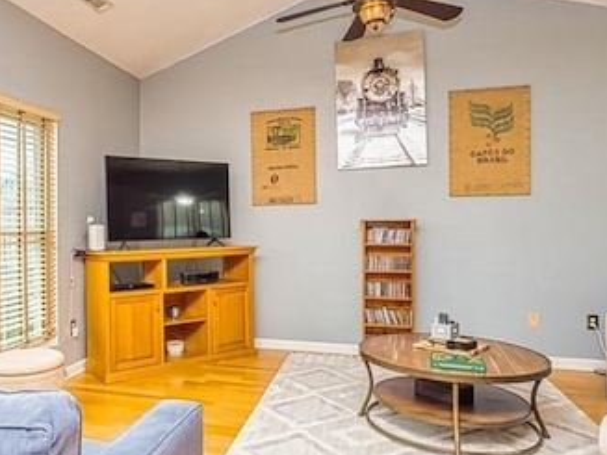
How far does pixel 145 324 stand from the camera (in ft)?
12.8

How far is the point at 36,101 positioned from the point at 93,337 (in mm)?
1844

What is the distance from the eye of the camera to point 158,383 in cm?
367

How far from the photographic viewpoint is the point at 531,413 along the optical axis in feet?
9.69

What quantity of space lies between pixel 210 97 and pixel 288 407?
9.89 ft

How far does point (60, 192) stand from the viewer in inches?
142

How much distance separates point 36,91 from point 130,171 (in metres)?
1.01

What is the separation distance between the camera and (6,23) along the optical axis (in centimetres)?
300

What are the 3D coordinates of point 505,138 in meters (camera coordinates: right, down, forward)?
(1.60, -0.74, 4.61)

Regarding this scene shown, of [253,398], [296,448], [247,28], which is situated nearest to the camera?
[296,448]

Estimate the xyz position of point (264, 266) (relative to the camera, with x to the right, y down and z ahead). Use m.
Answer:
(-0.41, 0.37, 4.88)

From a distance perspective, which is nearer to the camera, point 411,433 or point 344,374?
point 411,433

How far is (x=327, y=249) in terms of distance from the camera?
15.8ft

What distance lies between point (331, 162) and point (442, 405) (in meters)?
2.46

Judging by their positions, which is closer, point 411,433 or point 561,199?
point 411,433

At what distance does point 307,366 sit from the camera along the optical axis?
167 inches

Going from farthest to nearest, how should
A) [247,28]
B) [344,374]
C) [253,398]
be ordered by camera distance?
[247,28], [344,374], [253,398]

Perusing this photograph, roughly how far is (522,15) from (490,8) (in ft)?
0.82

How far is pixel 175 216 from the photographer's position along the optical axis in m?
4.40

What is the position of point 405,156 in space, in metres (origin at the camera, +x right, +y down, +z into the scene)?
(0.83, -0.61, 4.70)

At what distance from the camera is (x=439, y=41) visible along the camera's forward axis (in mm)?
4666

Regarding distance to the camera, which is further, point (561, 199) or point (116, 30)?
point (561, 199)

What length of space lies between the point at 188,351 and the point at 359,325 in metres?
1.55
